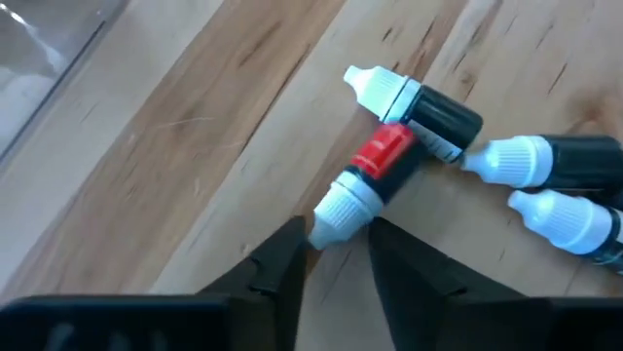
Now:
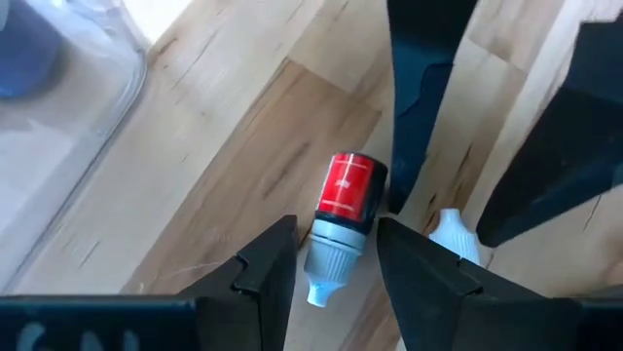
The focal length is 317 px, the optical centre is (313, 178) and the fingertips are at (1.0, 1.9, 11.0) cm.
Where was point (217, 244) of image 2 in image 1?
[198, 103]
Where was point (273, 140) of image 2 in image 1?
[248, 21]
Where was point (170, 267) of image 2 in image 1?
[157, 122]
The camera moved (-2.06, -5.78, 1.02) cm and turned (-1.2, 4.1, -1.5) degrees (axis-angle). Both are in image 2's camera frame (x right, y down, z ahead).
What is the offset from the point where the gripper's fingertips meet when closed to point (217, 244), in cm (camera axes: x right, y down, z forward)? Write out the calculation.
Match in image 1: (198, 103)
Lens distortion: small
With the camera's turn undone = (198, 103) rotated by (1.2, -4.1, 1.5) degrees = (173, 90)
Disparity in y = 90 - 244 = -154 px
Pixels from centre = 90 - 178 = -88 px
Depth = (focal length × move down - pixels from centre × move ahead) / disparity = (317 × (-5.78) - (-88) × 1.02) / (-154) = (-1832.26 - (-89.76)) / (-154) = -1742.5 / (-154) = 11.3 cm
Right of the camera = (x - centre x) × depth / focal length = (217 - 313) × 11.3 / 317 = -3.4 cm
Down from the camera = (y - centre y) × depth / focal length = (244 - 178) × 11.3 / 317 = 2.4 cm
From the fingertips = (right, down, depth) - fingertips = (-3.4, 2.4, 11.3) - (1.0, 1.9, 11.0) = (-4.4, 0.5, 0.3) cm
Between the fingers? maybe
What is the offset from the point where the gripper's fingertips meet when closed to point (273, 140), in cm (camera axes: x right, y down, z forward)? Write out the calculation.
Match in image 1: (248, 21)
Lens distortion: small
With the camera's turn undone = (248, 21) rotated by (1.2, -4.1, 1.5) degrees = (227, 8)
Disparity in y = 8 - 140 = -132 px
Pixels from centre = 8 - 178 = -170 px
Depth = (focal length × move down - pixels from centre × move ahead) / disparity = (317 × (-5.78) - (-170) × 1.02) / (-132) = (-1832.26 - (-173.4)) / (-132) = -1658.86 / (-132) = 12.6 cm
Right of the camera = (x - centre x) × depth / focal length = (273 - 313) × 12.6 / 317 = -1.6 cm
Down from the camera = (y - centre y) × depth / focal length = (140 - 178) × 12.6 / 317 = -1.5 cm
From the fingertips = (right, down, depth) - fingertips = (-1.6, -1.5, 12.6) - (1.0, 1.9, 11.0) = (-2.6, -3.4, 1.6) cm
Between the fingers? no
